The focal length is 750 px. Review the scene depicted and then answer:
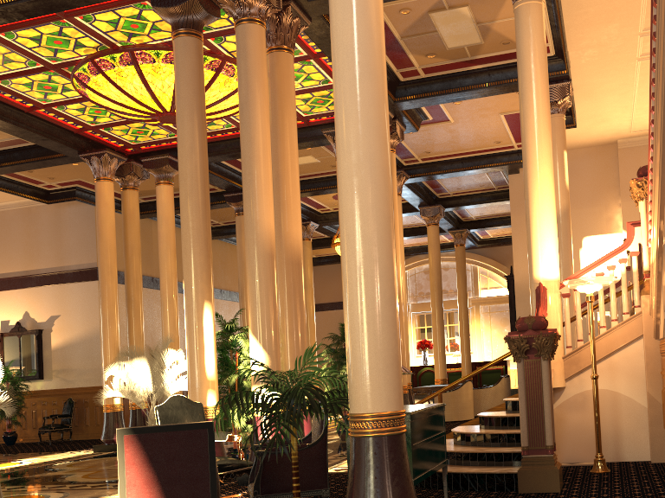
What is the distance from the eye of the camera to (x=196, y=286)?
9.06 meters

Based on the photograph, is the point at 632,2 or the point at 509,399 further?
the point at 632,2

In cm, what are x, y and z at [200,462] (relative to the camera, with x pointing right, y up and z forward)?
(-89, -147, 514)

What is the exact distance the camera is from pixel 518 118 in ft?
51.0

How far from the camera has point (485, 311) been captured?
2944 centimetres

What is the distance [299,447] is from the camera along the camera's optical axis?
5.87m

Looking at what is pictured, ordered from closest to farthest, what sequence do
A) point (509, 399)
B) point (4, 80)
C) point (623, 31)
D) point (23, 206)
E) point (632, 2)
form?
point (509, 399)
point (632, 2)
point (623, 31)
point (4, 80)
point (23, 206)

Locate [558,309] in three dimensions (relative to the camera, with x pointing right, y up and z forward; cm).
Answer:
(260, -69, 840)

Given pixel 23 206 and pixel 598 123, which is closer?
pixel 598 123

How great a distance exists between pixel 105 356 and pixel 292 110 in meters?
7.46

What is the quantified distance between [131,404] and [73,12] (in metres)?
8.00

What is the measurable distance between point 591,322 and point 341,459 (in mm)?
4316

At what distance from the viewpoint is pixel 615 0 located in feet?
36.3

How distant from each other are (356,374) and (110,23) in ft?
26.8

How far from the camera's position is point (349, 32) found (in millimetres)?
4972

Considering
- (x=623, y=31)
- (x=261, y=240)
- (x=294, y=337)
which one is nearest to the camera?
(x=261, y=240)

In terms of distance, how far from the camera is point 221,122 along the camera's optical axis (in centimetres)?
1514

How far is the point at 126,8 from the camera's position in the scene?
35.1ft

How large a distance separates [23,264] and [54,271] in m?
0.96

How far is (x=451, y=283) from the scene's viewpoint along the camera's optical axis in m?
30.1

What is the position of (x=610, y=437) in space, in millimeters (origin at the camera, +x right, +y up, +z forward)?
(3158, -2102, 8049)

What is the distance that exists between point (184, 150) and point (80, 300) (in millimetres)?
11720
